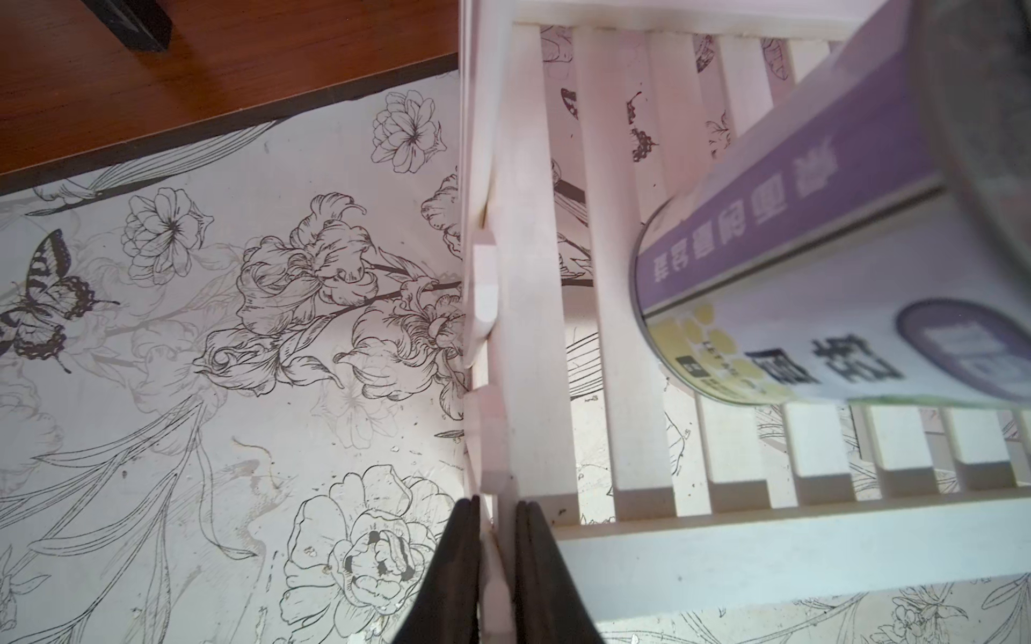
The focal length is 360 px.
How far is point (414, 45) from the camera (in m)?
0.269
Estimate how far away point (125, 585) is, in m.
0.203
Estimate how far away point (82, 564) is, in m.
0.202
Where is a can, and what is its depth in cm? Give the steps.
Location: (828, 276)
Opposite edges: (830, 56), (830, 400)
Size in the image = 400 - 56 = 344 px
True size ≈ 6.2 cm
Distance from the camera = focal length × true size / size in the image = 360 × 6.2 / 344 = 6.5 cm
